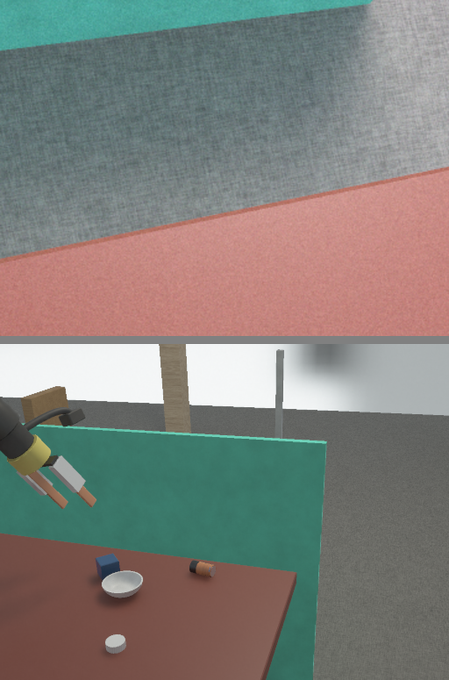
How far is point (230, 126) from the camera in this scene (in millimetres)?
1055

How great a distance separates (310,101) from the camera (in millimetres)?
1080

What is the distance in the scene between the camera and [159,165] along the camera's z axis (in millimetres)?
1030

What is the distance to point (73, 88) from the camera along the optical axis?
1034 millimetres

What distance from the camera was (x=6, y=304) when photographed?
0.287m

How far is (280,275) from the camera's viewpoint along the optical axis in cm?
30.4

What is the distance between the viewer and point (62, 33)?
1.015m
